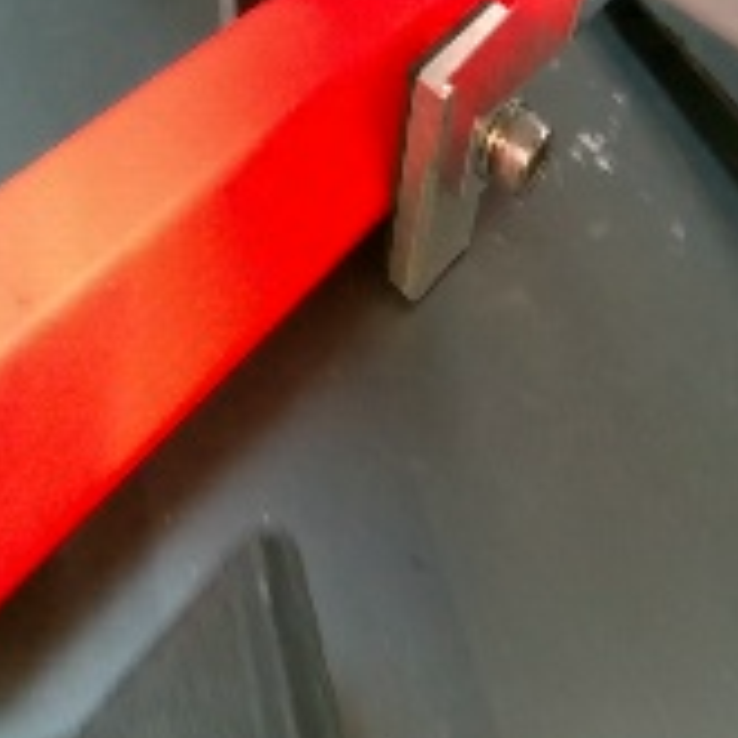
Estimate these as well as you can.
In terms of depth, which comes first from the camera: the surface at (2, 574) or the surface at (462, 436)?
surface at (2, 574)
Depth to the surface at (494, 726), please. (in cm) Digits only.
10.5
Compute the depth of the rod at pixel (123, 292) in camera coordinates. (in cm) Digits only. Answer 'null' if you can't see it.
9.1
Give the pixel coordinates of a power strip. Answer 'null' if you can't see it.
null
